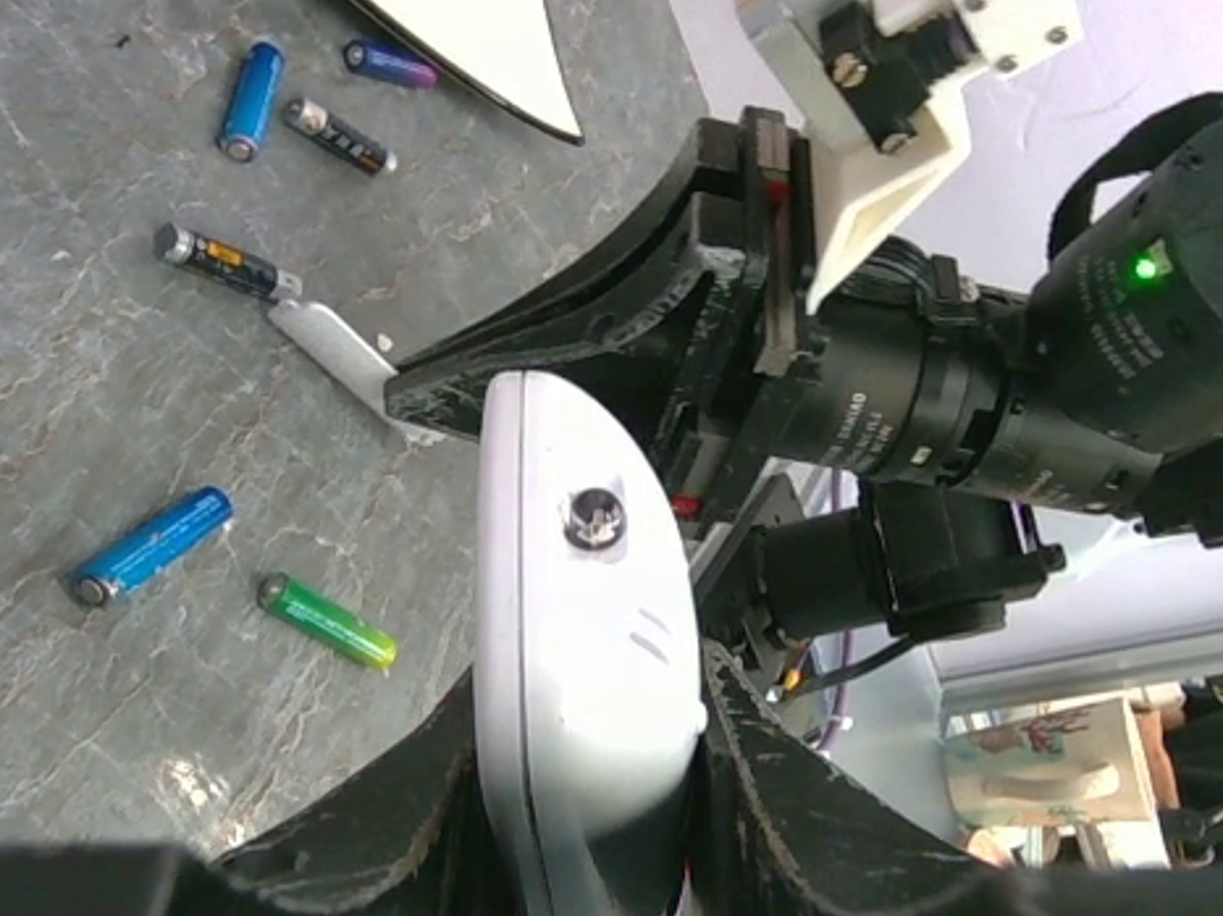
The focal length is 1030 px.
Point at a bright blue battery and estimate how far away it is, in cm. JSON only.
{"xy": [198, 513], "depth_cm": 24.5}
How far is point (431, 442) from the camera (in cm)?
34.9
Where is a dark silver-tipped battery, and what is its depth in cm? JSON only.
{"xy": [345, 143], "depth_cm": 33.5}
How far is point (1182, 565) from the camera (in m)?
0.770
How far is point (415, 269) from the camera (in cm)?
36.4
